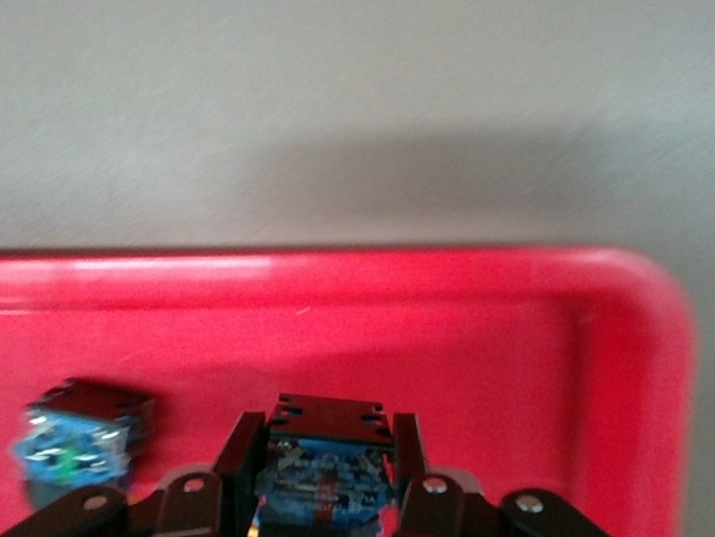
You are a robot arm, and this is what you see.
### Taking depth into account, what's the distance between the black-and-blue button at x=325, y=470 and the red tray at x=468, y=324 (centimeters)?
8.9 centimeters

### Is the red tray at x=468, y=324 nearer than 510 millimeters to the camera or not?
yep

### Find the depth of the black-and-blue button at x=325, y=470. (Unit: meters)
0.138 meters

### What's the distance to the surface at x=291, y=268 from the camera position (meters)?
0.171 meters

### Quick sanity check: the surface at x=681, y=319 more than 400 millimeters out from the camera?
nope

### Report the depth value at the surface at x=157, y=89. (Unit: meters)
0.188 meters

